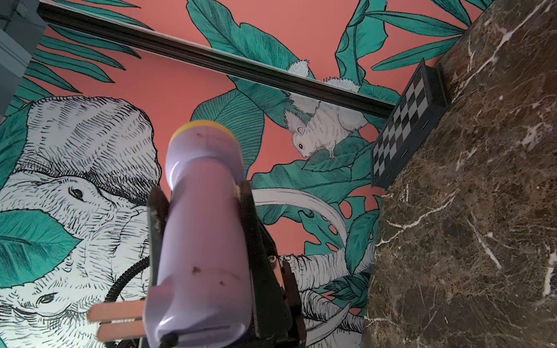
For point (x=90, y=347) and point (x=417, y=286), how much farther from the camera is the first, in mm? 187 millimetres
What's the distance to point (x=441, y=222) from the camera position, in mm? 399 millimetres
What's the camera depth reading for point (x=172, y=40), in mm? 773 millimetres
From this vantage point, how far off is point (x=293, y=164), in mm? 728 millimetres
Is point (x=188, y=228) out past 200 millimetres from the camera? no
